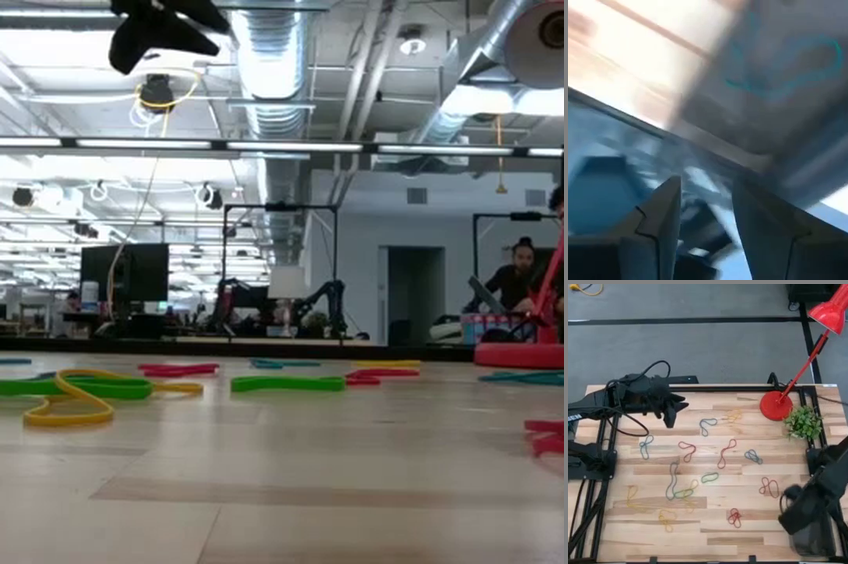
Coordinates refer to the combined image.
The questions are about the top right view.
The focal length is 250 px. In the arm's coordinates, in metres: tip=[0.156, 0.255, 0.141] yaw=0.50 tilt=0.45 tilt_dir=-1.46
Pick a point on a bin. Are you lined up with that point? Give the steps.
Bin: at (838, 101)
Where the gripper would land: (728, 41)
Offset right in the picture ≈ 0.107 m
Offset up in the picture ≈ -0.047 m
Picture right, in the arm's axes = (cos(yaw), sin(yaw)) = (cos(0.50), sin(0.50)) = (0.878, 0.479)
Picture up, in the arm's axes = (-sin(yaw), cos(yaw)) = (-0.479, 0.878)
Move = offset right × picture right + offset up × picture up = 0.107 × (0.878, 0.479) + (-0.047) × (-0.479, 0.878) = (0.116, 0.010) m
New position = tip + move = (0.156, 0.255) + (0.116, 0.010) = (0.272, 0.265) m
Length of the move = √(0.116² + 0.010²) = 0.116 m
Lined up (within 0.02 m)? 0.116 ≥ 0.02, so no
